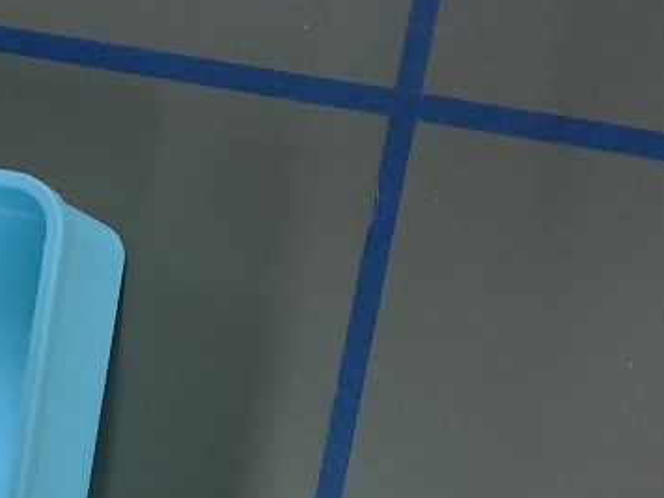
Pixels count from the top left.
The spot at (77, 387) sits 28.2 centimeters from the camera.
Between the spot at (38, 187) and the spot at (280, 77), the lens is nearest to the spot at (38, 187).
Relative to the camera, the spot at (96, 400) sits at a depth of 31.9 centimeters.
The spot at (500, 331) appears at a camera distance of 33.5 centimeters.
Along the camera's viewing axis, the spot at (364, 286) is 33.6 centimeters out.
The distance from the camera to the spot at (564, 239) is 33.6 centimeters.
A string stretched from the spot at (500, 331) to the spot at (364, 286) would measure 5.5 centimeters.
